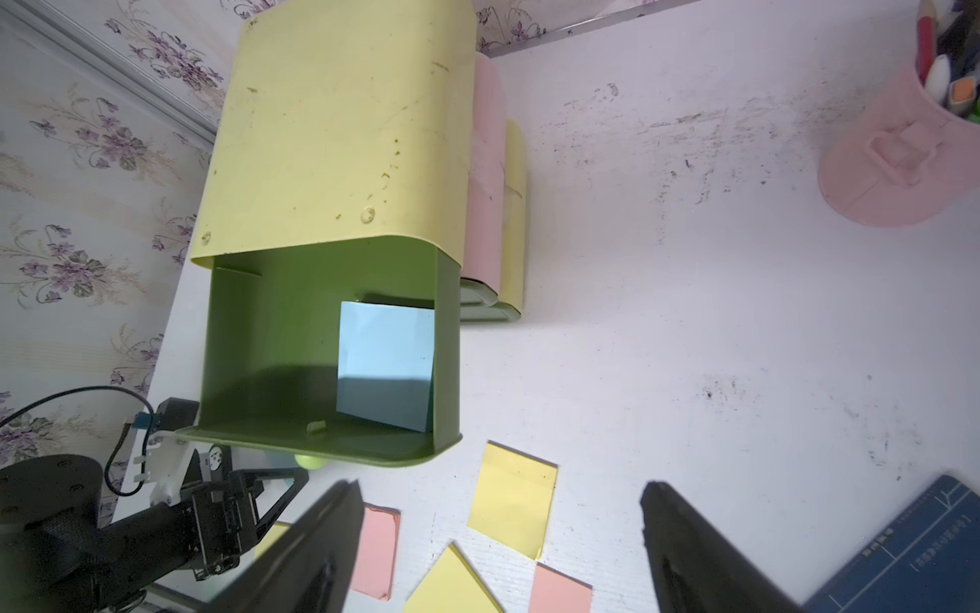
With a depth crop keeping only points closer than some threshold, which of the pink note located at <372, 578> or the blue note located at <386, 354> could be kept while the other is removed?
the blue note
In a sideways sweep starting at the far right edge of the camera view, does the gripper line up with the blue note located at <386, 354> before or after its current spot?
after
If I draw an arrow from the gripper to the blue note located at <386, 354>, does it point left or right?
left
